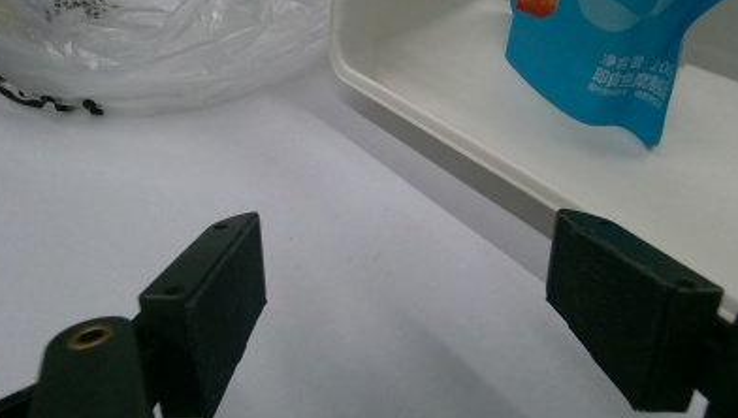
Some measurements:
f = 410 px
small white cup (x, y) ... No small white cup visible
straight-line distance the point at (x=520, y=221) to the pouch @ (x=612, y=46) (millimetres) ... 90
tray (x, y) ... (x=426, y=123)
